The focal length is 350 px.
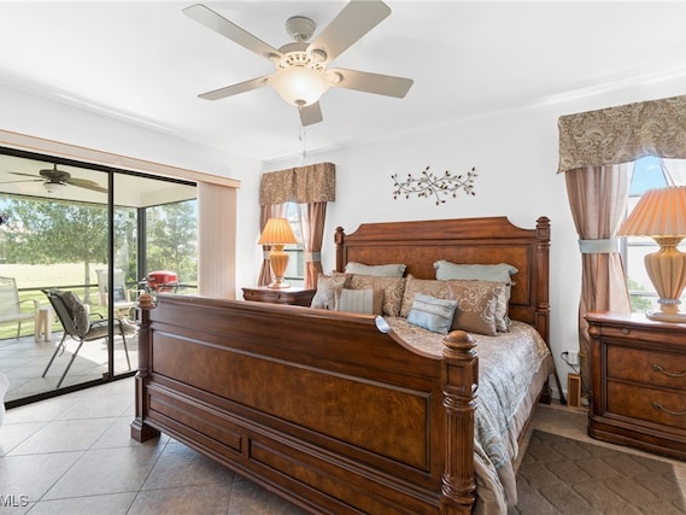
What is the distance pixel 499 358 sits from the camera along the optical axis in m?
1.98

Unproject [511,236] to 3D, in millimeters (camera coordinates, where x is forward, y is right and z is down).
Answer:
(3115, 1481, -180)

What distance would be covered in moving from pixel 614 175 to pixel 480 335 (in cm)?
167

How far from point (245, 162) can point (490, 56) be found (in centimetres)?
324

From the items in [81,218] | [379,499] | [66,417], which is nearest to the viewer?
[379,499]

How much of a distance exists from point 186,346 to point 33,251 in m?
2.07

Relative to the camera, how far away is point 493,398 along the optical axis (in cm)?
161

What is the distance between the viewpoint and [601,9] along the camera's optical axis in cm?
192

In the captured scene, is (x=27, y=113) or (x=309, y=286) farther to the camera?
(x=309, y=286)

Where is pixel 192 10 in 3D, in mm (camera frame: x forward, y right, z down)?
(1377, -609, -996)

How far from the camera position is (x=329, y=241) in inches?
169

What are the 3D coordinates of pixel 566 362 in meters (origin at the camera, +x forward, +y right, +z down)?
(2.97, 1.85, 0.88)

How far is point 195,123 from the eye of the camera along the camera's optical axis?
3425 millimetres

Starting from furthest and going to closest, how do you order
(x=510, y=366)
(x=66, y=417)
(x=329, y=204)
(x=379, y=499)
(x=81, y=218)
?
(x=329, y=204) > (x=81, y=218) > (x=66, y=417) > (x=510, y=366) > (x=379, y=499)

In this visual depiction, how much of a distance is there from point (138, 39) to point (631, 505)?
12.3 feet

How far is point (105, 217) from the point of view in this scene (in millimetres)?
3387

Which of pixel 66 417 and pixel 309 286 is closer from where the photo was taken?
pixel 66 417

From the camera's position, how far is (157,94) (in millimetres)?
2788

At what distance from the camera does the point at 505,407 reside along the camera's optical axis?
1.71 meters

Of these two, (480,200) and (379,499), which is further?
(480,200)

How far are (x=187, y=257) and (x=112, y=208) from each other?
96cm

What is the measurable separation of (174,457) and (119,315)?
1.97m

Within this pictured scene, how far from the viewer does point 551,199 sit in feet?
10.0
